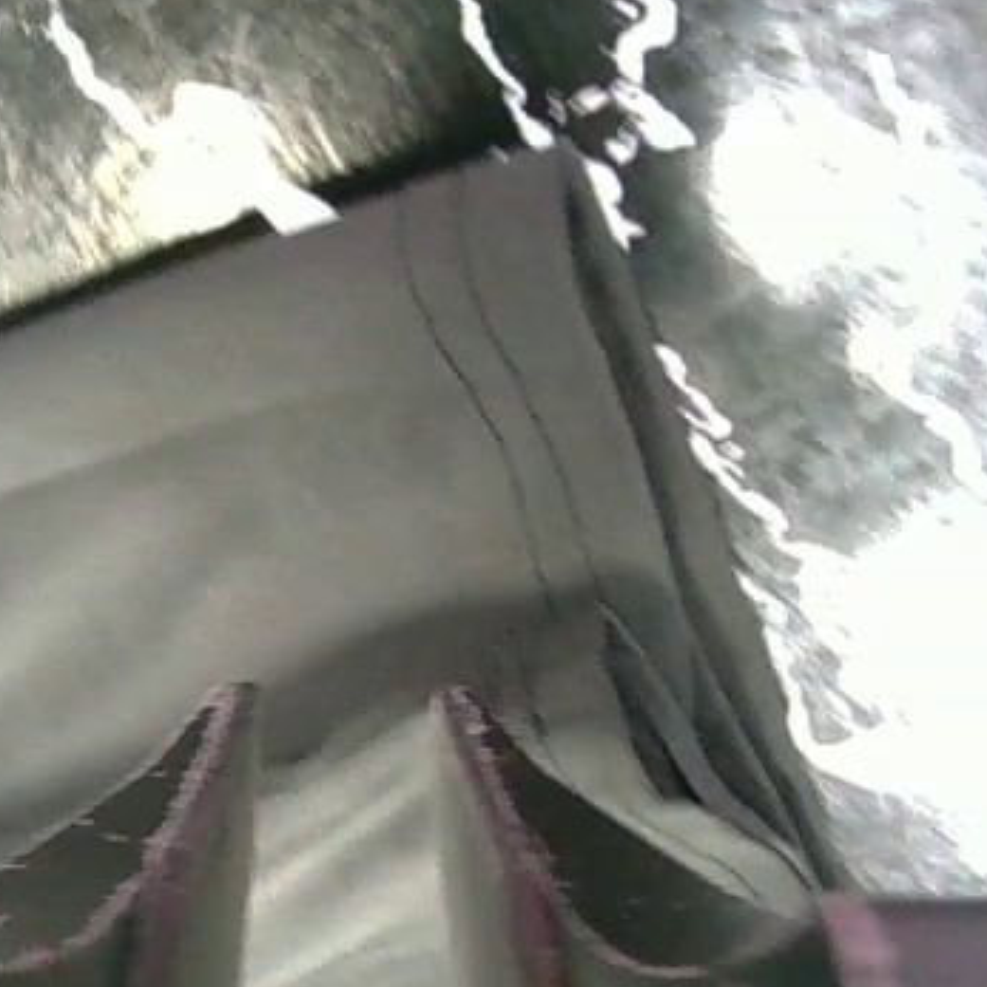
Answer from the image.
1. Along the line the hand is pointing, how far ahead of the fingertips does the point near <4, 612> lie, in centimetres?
3.8 centimetres
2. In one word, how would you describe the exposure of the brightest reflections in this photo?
Overexposed.
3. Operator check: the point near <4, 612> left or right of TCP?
left
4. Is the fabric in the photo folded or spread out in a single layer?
The fabric is folded, with layers visible along its right edge.
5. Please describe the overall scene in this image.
A piece of greyish fabric with two dark lines of stitching lies on a dark, shiny surface that reflects bright light. Two gripper fingers with pinkish-purple edges reach in from the bottom of the view, close to the cloth.
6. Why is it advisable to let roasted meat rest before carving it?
Resting helps the meat retain its juices when it is carved.
